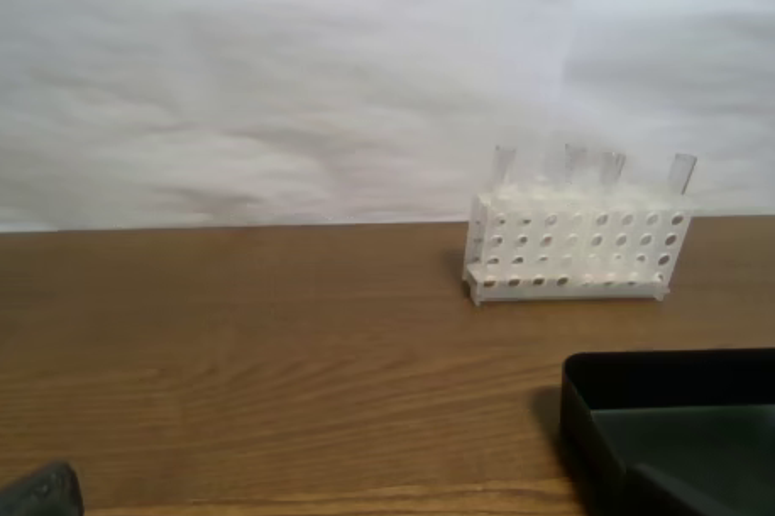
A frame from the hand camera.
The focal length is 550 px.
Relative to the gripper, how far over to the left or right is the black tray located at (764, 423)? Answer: Right by 26 cm
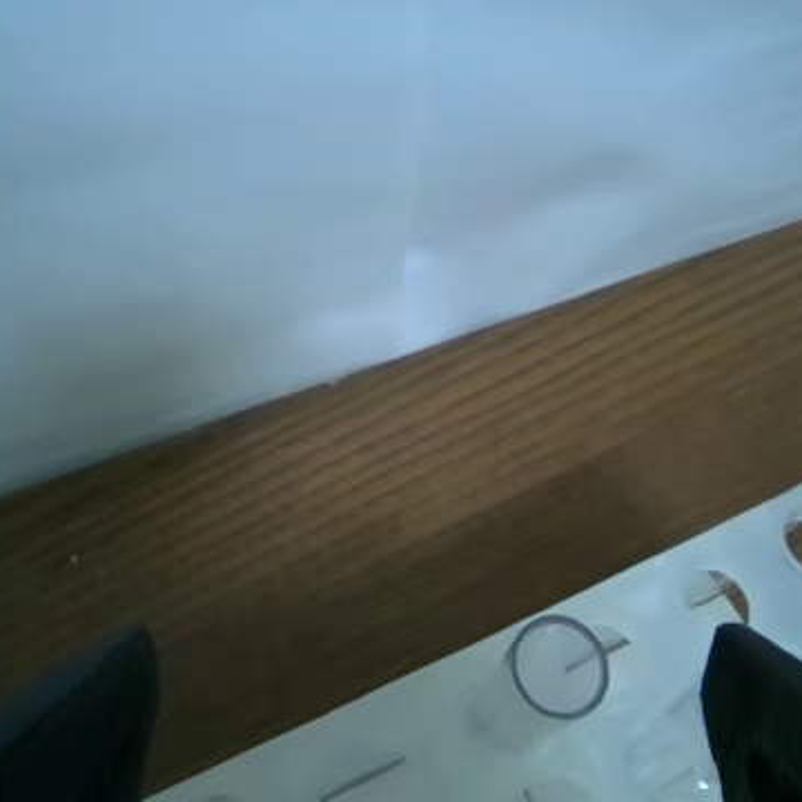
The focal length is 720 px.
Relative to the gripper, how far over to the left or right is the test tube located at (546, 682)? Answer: Right by 2 cm
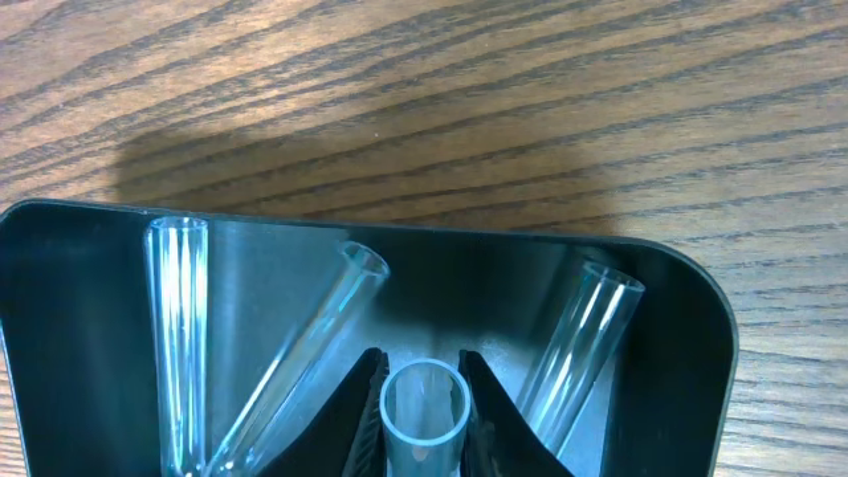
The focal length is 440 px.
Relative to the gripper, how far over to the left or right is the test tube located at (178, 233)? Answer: Left by 9 cm
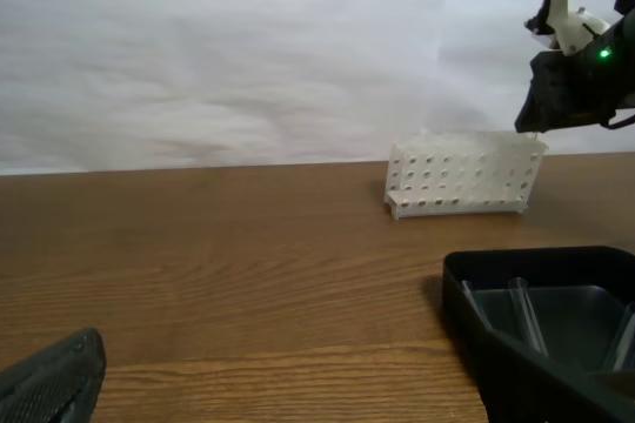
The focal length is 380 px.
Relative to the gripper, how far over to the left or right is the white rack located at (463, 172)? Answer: Right by 19 cm
